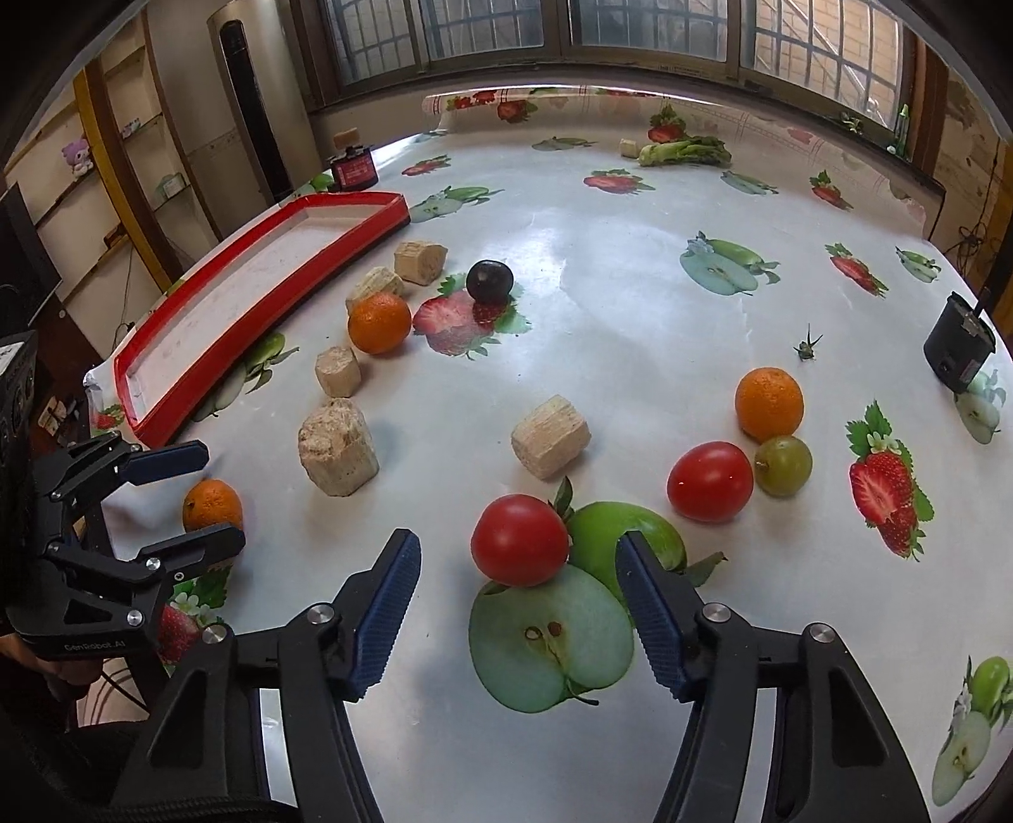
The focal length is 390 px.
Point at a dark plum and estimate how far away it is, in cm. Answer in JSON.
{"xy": [489, 280], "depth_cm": 21.2}
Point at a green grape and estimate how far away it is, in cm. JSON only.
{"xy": [782, 463], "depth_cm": 13.1}
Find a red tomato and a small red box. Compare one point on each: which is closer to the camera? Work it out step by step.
Red tomato: pixel (520, 540), depth ≈ 12.1 cm
Small red box: pixel (353, 169), depth ≈ 38.3 cm
Depths: 12.1 < 38.3
Answer: red tomato
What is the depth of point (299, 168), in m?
1.39
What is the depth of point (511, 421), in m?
0.18
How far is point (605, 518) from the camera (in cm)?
14.7
